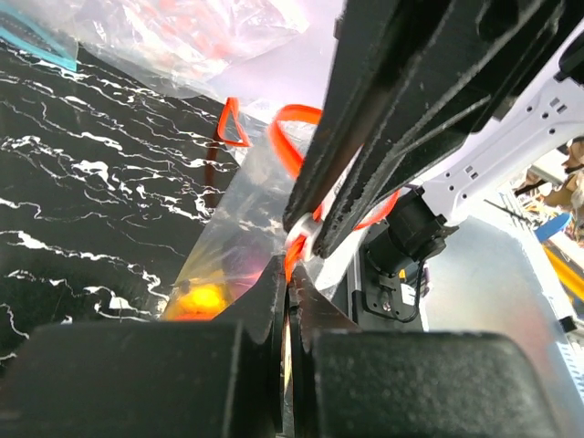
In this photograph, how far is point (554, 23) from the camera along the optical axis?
0.105 meters

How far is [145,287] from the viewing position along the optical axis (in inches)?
15.25

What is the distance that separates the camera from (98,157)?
46.1 centimetres

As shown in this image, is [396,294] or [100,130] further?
[396,294]

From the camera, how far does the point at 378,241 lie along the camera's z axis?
546 mm

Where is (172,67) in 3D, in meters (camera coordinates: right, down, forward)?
(-0.208, -0.265, 0.606)

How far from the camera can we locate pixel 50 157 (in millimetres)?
430

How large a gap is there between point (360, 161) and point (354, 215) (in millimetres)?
19

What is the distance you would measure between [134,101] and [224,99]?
0.169 metres

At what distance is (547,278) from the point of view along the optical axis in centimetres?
82.7

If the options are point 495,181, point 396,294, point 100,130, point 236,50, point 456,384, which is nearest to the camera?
point 456,384

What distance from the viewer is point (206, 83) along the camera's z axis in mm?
648

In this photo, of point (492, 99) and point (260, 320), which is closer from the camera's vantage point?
point (260, 320)

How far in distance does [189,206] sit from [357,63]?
1.356 ft

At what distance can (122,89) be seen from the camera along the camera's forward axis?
0.559 m

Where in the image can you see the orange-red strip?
(287, 151)

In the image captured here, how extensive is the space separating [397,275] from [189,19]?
0.535 metres

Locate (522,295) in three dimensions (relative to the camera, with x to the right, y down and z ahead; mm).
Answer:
(476, 151, 731)
